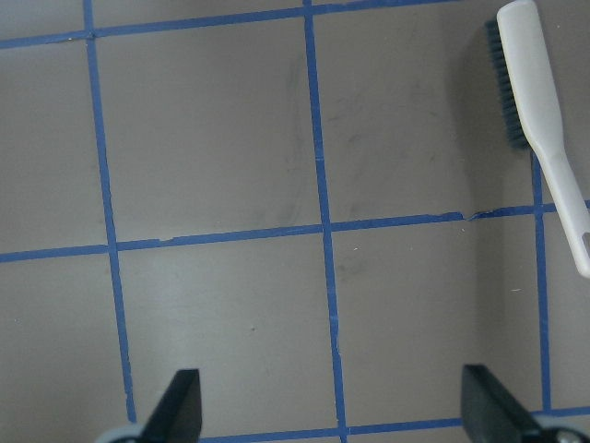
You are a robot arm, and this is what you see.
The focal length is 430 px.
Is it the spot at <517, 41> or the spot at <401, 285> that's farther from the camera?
The spot at <401, 285>

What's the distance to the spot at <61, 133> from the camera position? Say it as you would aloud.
Forty-eight centimetres

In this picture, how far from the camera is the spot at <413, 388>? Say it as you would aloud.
Fifty centimetres

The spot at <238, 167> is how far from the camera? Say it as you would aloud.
Forty-eight centimetres

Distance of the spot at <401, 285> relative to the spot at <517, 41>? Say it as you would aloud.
Twenty-eight centimetres

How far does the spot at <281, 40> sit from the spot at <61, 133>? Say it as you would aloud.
Twenty-seven centimetres

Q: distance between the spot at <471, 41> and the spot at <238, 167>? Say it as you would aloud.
Twenty-nine centimetres

